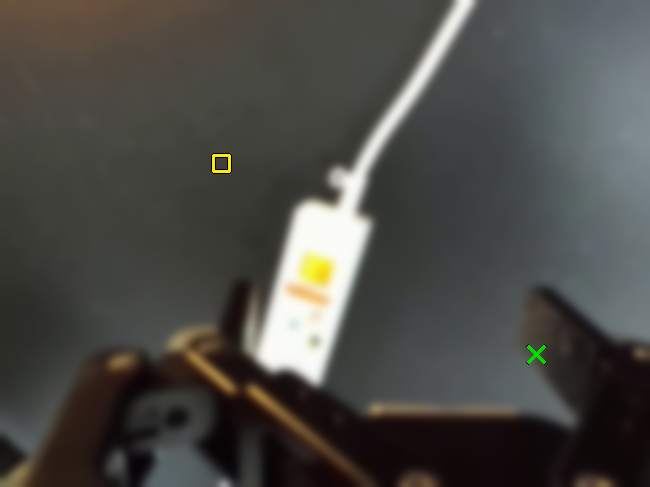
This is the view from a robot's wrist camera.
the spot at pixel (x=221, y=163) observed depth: 38.4 cm.
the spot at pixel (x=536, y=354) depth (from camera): 15.5 cm.
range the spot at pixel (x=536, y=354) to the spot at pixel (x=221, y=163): 28.8 cm.
